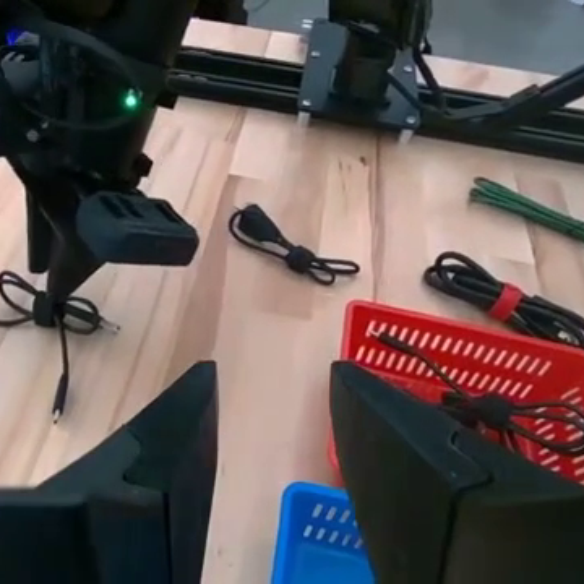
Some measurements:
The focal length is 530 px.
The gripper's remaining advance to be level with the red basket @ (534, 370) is 0.20 meters.
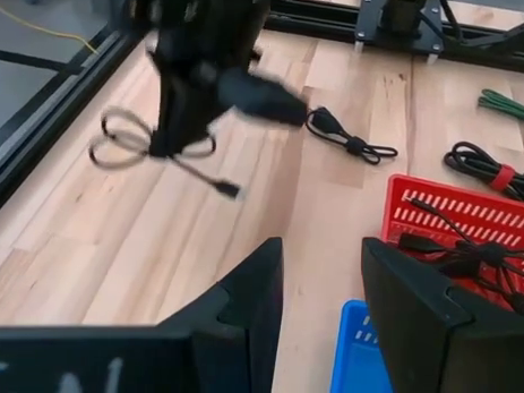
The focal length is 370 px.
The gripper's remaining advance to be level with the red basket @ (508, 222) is 0.20 meters.
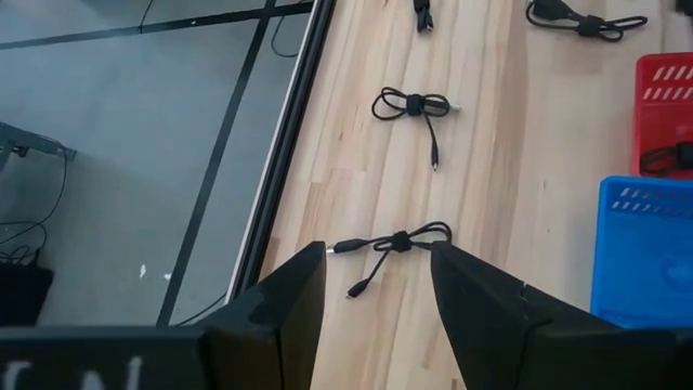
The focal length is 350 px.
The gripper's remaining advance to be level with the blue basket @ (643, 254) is 0.17 meters.
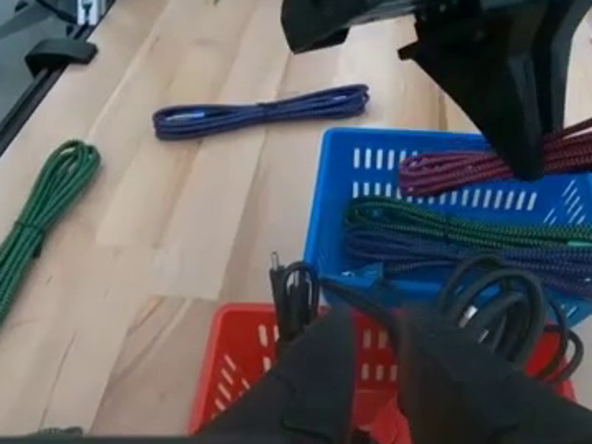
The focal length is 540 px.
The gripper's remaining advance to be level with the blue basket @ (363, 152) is 0.23 meters.
